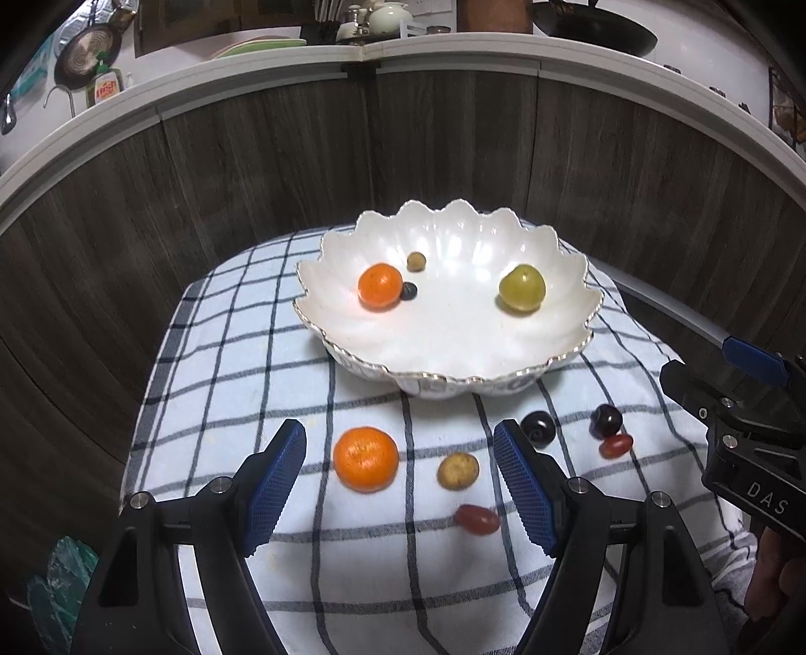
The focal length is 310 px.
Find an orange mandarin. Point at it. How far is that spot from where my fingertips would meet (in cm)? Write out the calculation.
Where the fingertips would meet: pixel (397, 423), depth: about 13.1 cm
Orange mandarin: pixel (380, 285), depth: about 29.9 cm
Forward = object depth - fingertip depth = 29.9 - 13.1 = 16.8 cm
Right of the fingertips: about -1.8 cm
Down from the fingertips: about -9.0 cm
Total distance = sqrt(forward^2 + right^2 + down^2) = sqrt(16.8^2 + (-1.8)^2 + (-9.0)^2) = 19.1 cm
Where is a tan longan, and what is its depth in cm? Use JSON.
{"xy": [458, 471], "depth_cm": 18.3}
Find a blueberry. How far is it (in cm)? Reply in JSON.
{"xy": [408, 291], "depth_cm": 31.9}
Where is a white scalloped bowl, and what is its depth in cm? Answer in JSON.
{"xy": [569, 281], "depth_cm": 27.6}
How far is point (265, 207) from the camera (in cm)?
50.3
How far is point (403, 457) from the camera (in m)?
0.214
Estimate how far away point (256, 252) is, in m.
0.437
